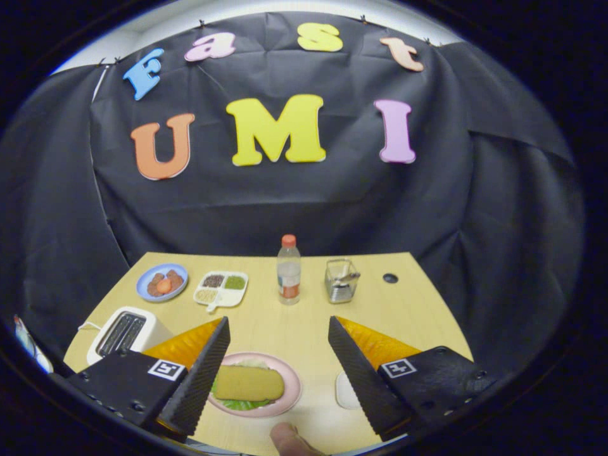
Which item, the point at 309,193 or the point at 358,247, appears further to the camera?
the point at 358,247

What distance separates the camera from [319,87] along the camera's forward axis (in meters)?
0.573

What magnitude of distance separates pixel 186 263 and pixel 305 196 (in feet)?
1.839

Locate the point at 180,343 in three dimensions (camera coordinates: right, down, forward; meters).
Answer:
(-0.069, 0.077, 0.083)

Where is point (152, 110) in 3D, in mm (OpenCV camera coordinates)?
(-615, -582, 526)

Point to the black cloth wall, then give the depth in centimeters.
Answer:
(444,209), 79.3 centimeters

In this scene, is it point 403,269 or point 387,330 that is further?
point 403,269

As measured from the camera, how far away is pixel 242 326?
0.447m

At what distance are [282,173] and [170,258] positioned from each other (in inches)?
24.08

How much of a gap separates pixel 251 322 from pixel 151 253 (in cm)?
65.4

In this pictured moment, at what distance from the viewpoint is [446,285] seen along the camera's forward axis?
2.859 ft

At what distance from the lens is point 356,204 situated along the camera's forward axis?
80.0 cm

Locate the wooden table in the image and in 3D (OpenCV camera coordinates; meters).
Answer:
[266,317], at (-0.095, 0.271, 0.484)

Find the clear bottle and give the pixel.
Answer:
(289, 269)

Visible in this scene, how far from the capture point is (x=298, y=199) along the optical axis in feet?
2.570

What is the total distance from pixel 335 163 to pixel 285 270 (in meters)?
0.494

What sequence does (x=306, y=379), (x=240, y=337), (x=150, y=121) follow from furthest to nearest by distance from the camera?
(x=150, y=121) > (x=240, y=337) > (x=306, y=379)

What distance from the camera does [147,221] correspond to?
28.77 inches

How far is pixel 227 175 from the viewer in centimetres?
72.0

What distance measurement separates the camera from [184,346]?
8.2 centimetres
